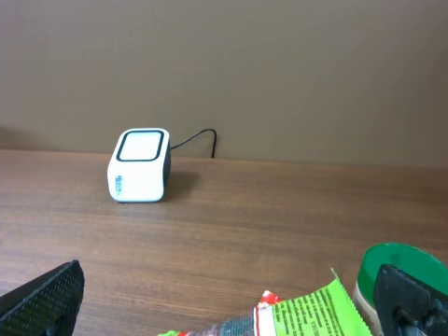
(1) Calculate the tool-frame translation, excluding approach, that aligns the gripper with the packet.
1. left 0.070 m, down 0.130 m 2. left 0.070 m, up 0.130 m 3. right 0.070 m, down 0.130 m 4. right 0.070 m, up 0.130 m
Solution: 3
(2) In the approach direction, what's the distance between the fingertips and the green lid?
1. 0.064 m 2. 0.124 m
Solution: 2
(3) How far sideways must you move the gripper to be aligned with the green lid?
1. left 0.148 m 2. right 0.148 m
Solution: 2
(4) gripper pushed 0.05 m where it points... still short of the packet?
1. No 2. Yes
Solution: 2
